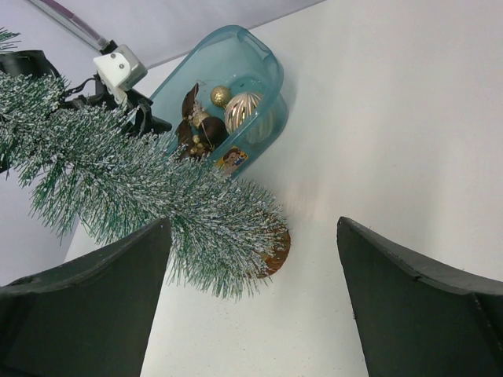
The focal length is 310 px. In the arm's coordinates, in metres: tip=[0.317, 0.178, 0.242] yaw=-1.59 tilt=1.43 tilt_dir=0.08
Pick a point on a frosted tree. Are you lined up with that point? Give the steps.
Frosted tree: at (105, 178)
Going straight down, the gripper lands at: (382, 294)
Error right in the picture ≈ -0.136 m
Error up in the picture ≈ 0.070 m
Picture right, in the arm's axes = (cos(yaw), sin(yaw)) = (cos(-1.59), sin(-1.59)) = (-0.019, -1.000)
Picture up, in the arm's axes = (-sin(yaw), cos(yaw)) = (1.000, -0.019)
Move = error right × picture right + error up × picture up = -0.136 × (-0.019, -1.000) + 0.070 × (1.000, -0.019) = (0.073, 0.135) m
New position = tip + move = (0.317, 0.178) + (0.073, 0.135) = (0.390, 0.313) m
Length of the move = √(0.073² + 0.135²) = 0.153 m
Lined up (within 0.02 m)? 0.153 ≥ 0.02, so no
